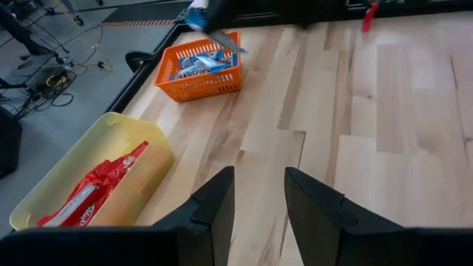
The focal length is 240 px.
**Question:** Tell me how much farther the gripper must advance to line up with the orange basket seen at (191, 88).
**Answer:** About 32 centimetres.

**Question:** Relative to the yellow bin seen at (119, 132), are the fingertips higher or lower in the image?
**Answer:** Lower.

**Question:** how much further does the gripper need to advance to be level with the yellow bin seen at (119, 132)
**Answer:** About 27 centimetres.

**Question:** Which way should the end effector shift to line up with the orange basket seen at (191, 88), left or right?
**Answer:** Left.

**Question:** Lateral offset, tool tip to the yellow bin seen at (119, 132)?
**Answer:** Left by 21 centimetres.

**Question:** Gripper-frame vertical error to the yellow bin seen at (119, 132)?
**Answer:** Down by 7 centimetres.

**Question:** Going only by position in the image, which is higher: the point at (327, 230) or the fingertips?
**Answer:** The fingertips.

